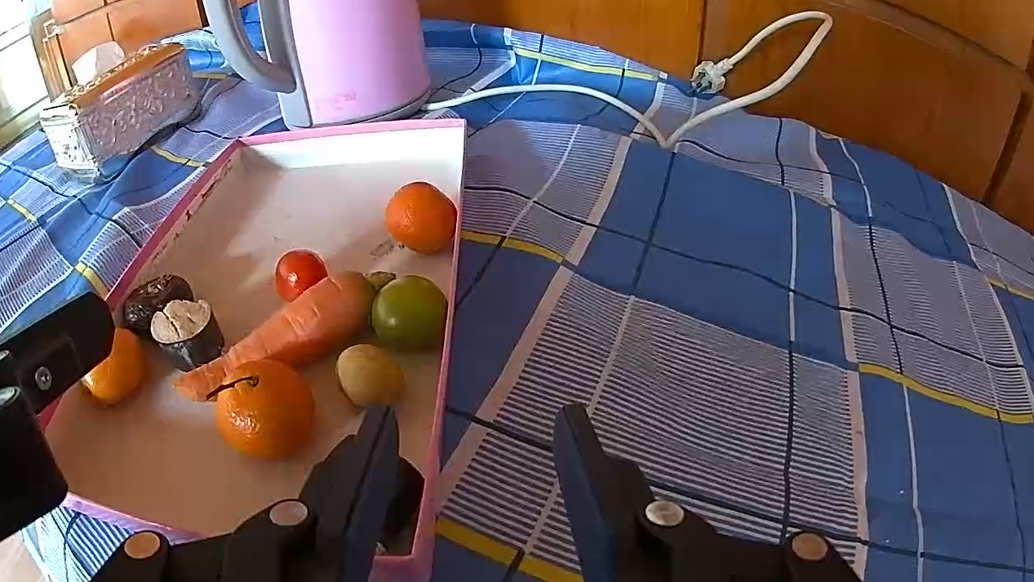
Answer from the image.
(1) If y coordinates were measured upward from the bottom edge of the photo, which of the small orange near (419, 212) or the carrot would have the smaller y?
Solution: the carrot
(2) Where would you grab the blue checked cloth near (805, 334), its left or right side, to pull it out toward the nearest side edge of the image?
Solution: right
